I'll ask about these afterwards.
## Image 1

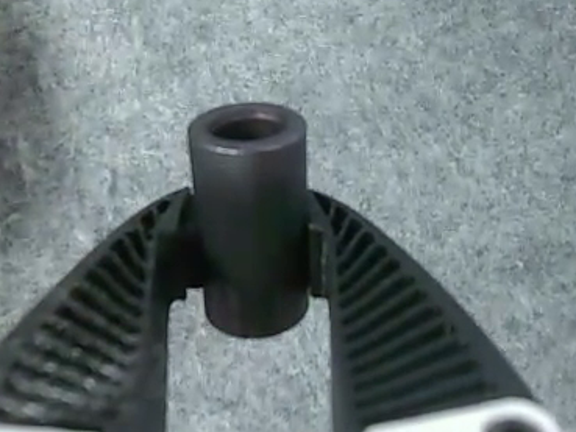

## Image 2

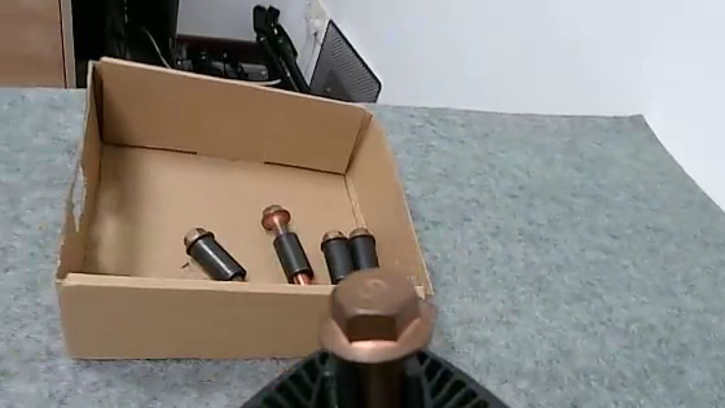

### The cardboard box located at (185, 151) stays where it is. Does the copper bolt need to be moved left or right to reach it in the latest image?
left

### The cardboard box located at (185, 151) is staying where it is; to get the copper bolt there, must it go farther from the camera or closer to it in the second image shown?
farther

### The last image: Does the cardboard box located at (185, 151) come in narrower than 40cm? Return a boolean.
True

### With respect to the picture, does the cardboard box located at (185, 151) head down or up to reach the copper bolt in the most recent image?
down

